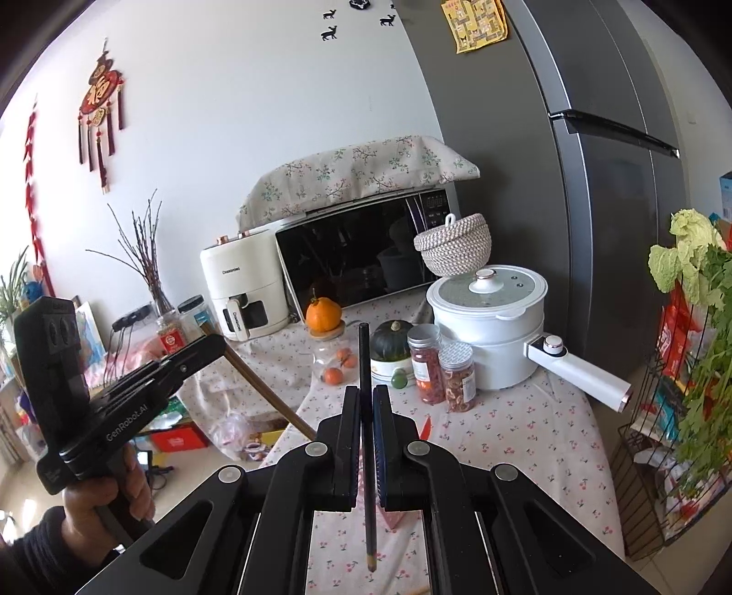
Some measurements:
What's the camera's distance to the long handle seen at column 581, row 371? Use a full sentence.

In camera coordinates, the long handle seen at column 581, row 371 has a depth of 0.33 m.

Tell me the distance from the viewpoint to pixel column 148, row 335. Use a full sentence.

The distance from the camera to pixel column 148, row 335 is 0.92 m.

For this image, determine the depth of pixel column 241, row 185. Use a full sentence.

The camera is separated from pixel column 241, row 185 by 0.83 m.

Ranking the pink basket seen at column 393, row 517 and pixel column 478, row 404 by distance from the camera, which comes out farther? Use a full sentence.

Depth comparison of the pink basket seen at column 393, row 517 and pixel column 478, row 404: the farther is pixel column 478, row 404.

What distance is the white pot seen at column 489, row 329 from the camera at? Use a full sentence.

In camera coordinates, the white pot seen at column 489, row 329 has a depth of 0.42 m.

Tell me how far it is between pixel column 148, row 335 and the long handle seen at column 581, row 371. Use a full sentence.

The distance separating pixel column 148, row 335 and the long handle seen at column 581, row 371 is roughly 1.37 m.

